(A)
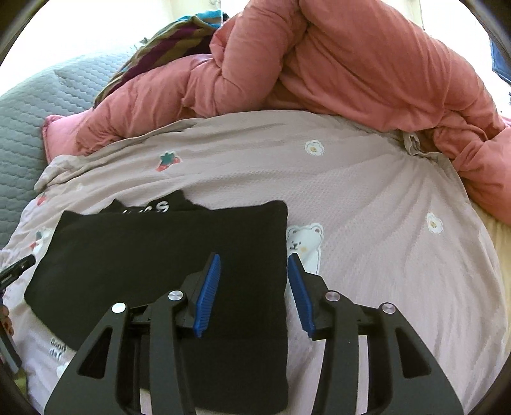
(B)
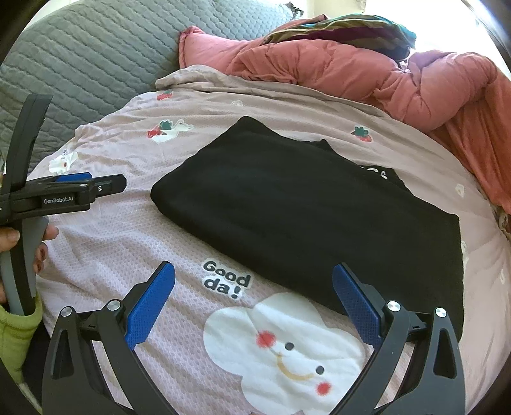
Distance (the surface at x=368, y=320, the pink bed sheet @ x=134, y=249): 8 inches
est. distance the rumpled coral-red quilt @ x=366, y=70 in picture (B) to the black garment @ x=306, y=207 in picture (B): 18 inches
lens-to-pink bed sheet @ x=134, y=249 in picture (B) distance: 7 inches
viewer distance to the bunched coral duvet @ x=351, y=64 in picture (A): 10 inches
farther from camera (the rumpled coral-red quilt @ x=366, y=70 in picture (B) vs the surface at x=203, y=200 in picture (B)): The rumpled coral-red quilt @ x=366, y=70 in picture (B)
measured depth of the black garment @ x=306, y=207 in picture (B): 8 inches
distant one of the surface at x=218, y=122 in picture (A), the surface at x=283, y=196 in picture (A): The surface at x=218, y=122 in picture (A)
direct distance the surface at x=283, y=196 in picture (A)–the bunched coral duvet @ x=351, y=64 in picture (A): 11 inches
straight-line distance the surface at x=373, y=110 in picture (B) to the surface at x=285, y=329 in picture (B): 20 inches
